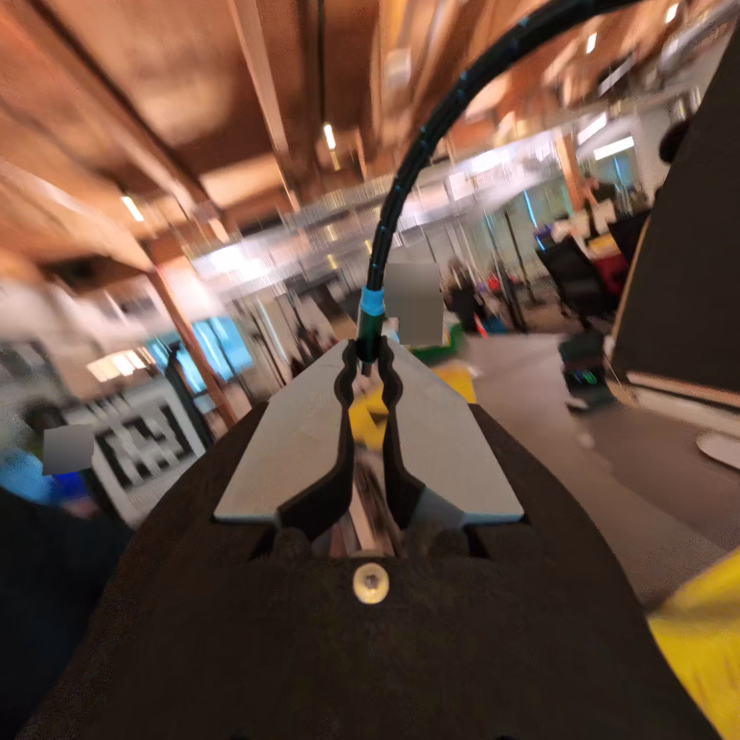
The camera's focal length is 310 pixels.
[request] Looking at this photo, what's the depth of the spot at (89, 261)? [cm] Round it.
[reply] Around 475 cm.
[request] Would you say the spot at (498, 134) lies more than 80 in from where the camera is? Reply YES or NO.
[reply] YES.
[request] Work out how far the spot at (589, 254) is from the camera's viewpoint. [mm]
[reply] Around 2672 mm.
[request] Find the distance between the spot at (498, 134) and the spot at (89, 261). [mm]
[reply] Around 6592 mm.
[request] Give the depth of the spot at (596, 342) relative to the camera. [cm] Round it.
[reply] Around 57 cm.
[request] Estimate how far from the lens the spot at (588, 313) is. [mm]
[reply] Around 2489 mm.
